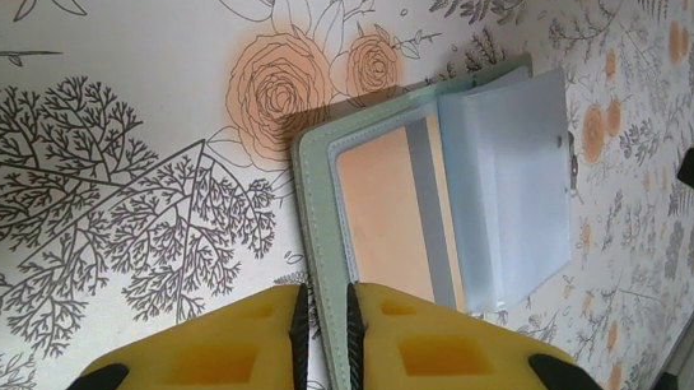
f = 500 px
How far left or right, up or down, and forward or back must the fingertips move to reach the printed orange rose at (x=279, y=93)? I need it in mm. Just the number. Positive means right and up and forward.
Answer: [-14, +15, +68]
